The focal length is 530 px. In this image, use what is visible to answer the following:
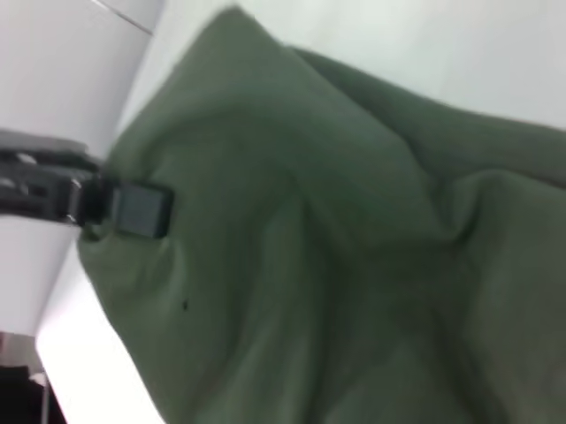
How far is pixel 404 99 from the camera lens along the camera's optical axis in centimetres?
27.5

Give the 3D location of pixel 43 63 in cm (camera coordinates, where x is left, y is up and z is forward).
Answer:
(29.0, 17.9, 64.2)

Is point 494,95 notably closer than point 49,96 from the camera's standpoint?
Yes

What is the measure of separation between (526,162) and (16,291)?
61.5cm

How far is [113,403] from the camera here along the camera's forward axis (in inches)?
17.19

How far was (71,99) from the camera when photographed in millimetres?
672

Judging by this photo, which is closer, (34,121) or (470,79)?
(470,79)

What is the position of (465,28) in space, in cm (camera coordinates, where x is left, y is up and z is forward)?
(-9.0, 9.4, 27.5)

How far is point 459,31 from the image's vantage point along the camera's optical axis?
0.277 metres

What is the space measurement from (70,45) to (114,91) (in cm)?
7.4

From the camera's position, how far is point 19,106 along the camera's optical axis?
0.643 meters

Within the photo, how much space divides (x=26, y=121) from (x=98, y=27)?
0.143 metres

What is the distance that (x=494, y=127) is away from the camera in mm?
238

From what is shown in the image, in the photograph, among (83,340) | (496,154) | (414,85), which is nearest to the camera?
(496,154)

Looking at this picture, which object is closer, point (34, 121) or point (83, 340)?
point (83, 340)

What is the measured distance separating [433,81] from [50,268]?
21.44 inches

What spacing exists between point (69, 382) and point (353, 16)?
0.416 metres

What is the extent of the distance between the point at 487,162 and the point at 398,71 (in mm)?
94

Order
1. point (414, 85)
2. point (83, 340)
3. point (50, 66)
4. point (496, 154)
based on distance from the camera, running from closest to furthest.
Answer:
point (496, 154)
point (414, 85)
point (83, 340)
point (50, 66)

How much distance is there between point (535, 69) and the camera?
0.238 m

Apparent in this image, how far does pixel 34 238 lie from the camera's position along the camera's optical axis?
0.655m

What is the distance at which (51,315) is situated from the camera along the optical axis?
0.601m

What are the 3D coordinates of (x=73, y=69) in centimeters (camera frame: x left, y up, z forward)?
(26.2, 17.7, 66.2)
